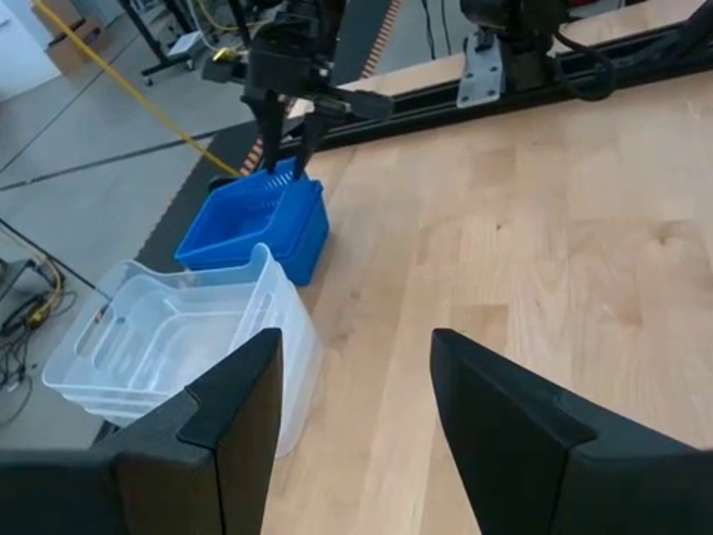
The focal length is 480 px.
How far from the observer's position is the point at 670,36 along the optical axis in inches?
20.33

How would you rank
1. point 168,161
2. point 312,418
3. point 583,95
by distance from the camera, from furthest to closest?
point 168,161 > point 583,95 > point 312,418

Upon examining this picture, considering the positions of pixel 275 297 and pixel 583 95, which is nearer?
pixel 275 297

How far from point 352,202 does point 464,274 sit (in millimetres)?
189

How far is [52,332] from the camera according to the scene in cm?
216.5

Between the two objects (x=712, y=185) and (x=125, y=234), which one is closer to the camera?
(x=712, y=185)

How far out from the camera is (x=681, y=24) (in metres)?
0.53

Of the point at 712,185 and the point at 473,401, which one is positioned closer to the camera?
the point at 473,401

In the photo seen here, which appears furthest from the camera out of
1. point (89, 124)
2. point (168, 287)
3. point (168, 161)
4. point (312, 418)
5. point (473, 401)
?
point (89, 124)

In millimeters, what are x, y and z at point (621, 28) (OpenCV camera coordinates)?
(319, -289, 610)

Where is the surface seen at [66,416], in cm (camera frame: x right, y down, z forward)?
(-111.8, 57.5, 174.8)

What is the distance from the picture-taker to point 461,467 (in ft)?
0.30

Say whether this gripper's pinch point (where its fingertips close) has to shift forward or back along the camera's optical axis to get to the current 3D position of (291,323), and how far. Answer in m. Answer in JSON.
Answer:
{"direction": "forward", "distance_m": 0.287}

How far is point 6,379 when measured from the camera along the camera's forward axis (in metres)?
2.05

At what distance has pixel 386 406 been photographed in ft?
1.28

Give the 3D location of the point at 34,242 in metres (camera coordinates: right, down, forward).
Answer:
(-2.067, -0.159, 2.912)

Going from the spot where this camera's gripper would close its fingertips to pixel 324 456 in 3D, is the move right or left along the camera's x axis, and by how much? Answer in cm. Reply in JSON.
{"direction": "left", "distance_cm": 2.6}

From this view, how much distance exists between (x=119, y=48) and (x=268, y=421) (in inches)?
230.84

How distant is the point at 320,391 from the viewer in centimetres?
42.4

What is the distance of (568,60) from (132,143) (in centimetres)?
344.6

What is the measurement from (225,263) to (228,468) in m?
0.46

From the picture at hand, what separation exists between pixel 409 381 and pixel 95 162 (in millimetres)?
3746

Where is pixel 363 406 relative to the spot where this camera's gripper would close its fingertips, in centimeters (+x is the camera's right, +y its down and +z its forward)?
(0.4, 9.5, 28.9)

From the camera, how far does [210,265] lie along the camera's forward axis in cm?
51.6

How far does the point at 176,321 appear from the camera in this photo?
49.1 centimetres

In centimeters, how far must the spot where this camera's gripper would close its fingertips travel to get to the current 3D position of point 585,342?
31.0

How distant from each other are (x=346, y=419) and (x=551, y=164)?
326 millimetres
